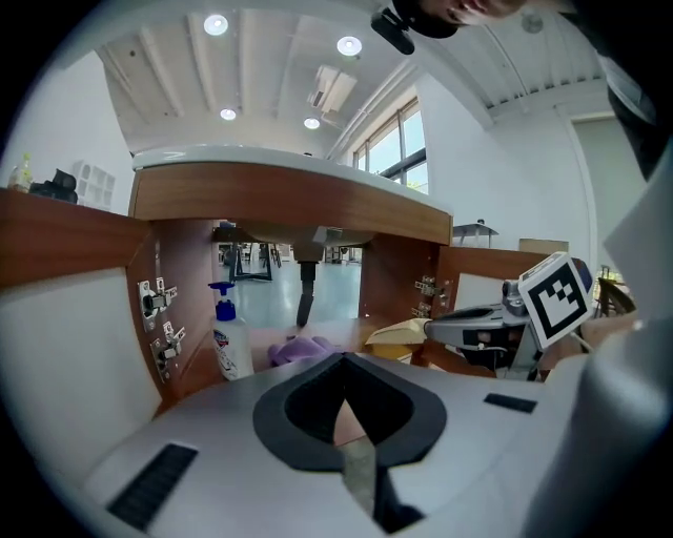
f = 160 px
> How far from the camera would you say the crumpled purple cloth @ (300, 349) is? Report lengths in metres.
0.274
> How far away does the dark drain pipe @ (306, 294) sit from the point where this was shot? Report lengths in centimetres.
39.7
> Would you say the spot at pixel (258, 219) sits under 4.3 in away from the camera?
no
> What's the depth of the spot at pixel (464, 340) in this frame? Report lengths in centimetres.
15.0
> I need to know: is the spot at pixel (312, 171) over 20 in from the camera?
no
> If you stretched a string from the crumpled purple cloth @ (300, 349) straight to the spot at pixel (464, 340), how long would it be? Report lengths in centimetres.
25.9
